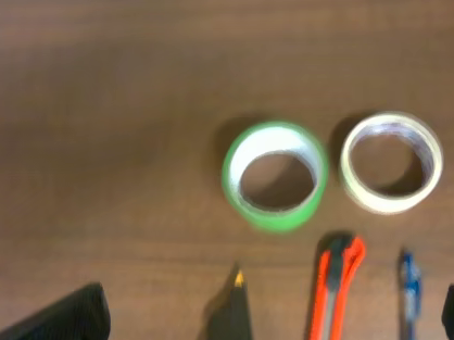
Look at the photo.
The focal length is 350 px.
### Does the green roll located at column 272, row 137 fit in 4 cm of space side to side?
no

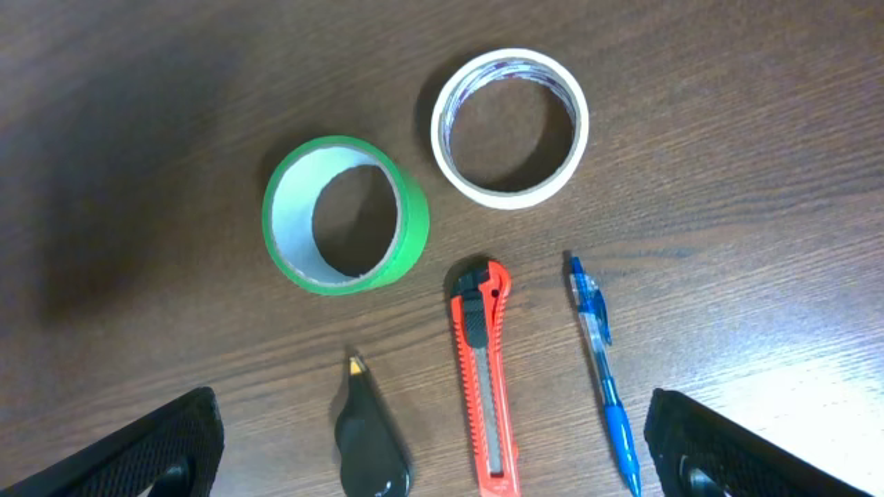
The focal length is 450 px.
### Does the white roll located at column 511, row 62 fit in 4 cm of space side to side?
no

